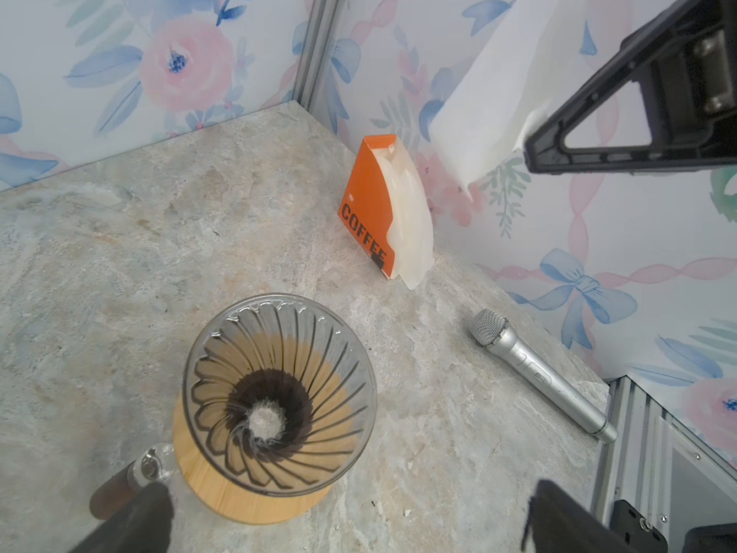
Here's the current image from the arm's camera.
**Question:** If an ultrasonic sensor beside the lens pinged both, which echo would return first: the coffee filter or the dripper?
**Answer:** the coffee filter

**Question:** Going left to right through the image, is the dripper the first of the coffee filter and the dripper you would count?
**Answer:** yes

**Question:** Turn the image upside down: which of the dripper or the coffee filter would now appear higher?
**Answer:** the dripper

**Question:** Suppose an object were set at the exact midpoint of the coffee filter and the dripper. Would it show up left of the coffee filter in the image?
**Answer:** yes

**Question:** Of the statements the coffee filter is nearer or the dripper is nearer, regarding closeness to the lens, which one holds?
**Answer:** the coffee filter is nearer

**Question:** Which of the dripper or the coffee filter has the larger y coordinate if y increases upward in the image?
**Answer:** the coffee filter

